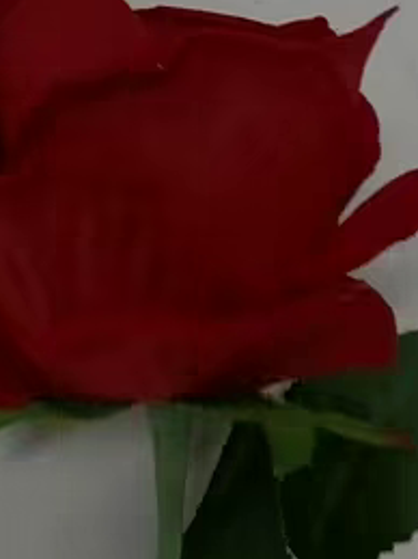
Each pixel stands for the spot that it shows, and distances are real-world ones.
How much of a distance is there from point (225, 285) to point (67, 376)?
0.089ft

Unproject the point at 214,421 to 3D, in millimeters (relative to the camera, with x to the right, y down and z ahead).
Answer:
(1, 31, 181)

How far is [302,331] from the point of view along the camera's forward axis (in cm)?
12.1

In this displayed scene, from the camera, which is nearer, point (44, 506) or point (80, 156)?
point (80, 156)

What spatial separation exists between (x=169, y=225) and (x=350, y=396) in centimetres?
7.4

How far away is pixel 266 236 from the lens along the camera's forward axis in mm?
120

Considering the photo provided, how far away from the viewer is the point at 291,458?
0.165 metres

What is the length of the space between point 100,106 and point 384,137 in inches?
4.14

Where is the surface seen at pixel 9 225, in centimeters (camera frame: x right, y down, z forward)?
(-2.8, -0.8, 12.0)

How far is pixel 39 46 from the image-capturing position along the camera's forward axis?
0.119 metres

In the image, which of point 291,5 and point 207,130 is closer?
point 207,130

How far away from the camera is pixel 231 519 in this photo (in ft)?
0.549

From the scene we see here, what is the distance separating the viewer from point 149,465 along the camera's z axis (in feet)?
0.583

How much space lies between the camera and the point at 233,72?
0.380 ft

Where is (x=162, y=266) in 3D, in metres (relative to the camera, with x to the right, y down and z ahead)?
(-0.006, -0.002, 0.116)

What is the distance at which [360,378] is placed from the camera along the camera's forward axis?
0.581 feet

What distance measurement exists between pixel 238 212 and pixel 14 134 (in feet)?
0.112

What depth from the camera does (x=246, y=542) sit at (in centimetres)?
16.5
